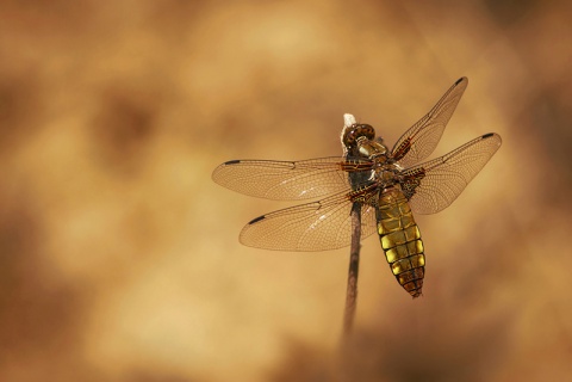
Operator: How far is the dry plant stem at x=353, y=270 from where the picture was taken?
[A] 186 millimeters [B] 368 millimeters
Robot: [A]
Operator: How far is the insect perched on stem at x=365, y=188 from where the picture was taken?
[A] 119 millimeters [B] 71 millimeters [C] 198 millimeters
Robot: [C]
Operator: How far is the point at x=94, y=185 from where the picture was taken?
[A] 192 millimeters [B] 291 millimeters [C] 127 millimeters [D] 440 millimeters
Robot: [A]
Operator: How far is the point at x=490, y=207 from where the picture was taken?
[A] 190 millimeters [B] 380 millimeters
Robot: [A]
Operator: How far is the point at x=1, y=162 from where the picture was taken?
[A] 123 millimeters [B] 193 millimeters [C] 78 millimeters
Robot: [B]
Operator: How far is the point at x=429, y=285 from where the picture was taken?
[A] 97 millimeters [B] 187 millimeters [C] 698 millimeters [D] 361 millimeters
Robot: [B]
